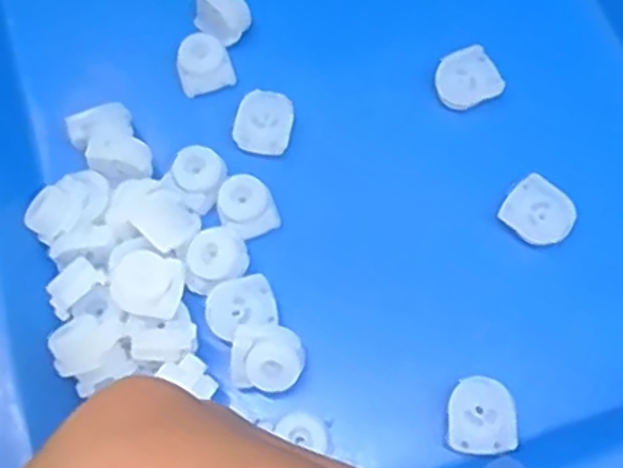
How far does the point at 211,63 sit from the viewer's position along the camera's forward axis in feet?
0.816

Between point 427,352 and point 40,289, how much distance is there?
0.106m

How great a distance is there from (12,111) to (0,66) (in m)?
0.017

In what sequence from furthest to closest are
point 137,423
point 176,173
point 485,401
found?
point 176,173 → point 485,401 → point 137,423

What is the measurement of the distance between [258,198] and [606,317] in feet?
0.338

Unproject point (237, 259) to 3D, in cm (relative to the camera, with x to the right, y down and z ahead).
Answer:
(-2.0, 0.7, 22.3)

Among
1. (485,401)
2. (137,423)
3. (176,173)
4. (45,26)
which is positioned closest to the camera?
(137,423)

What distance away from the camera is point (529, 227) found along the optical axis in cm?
22.9

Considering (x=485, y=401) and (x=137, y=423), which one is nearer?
(x=137, y=423)

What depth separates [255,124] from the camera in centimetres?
24.0

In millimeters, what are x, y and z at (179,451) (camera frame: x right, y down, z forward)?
(-17, 28, 108)

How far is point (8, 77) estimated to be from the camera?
0.823 ft

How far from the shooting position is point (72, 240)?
221 mm

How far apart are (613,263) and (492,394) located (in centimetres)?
5.8

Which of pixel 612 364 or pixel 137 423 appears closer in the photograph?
pixel 137 423

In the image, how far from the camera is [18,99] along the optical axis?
0.817ft

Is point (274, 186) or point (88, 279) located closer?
point (88, 279)

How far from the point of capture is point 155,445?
4.30 inches

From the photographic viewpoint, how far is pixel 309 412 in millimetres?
217

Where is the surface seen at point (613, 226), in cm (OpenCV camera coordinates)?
(8.9, -0.2, 24.3)

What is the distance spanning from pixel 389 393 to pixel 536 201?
67mm

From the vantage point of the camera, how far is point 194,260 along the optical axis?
0.223m
